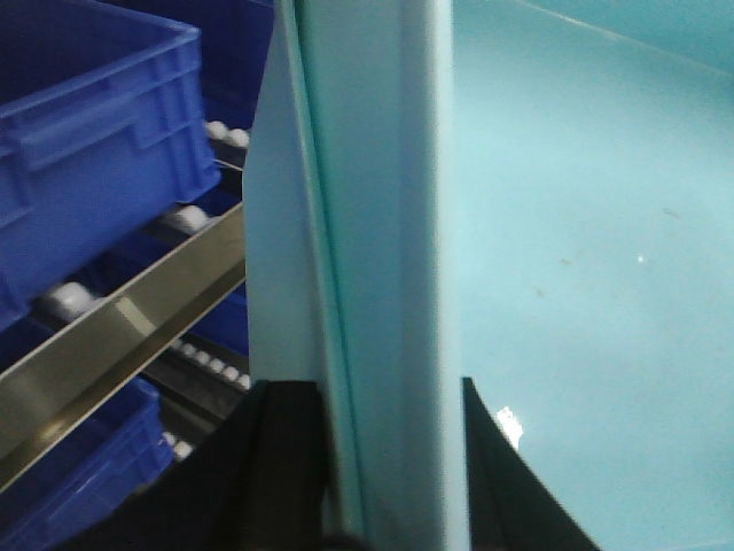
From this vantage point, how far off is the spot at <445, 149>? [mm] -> Approximately 79 mm.
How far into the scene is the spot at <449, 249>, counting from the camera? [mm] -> Approximately 79 mm.
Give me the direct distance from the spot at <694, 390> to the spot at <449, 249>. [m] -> Approximately 0.175 m.
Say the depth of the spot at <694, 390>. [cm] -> Approximately 20.6 cm.
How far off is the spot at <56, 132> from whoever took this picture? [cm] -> Approximately 42.5 cm.
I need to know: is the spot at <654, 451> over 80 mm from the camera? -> Yes.
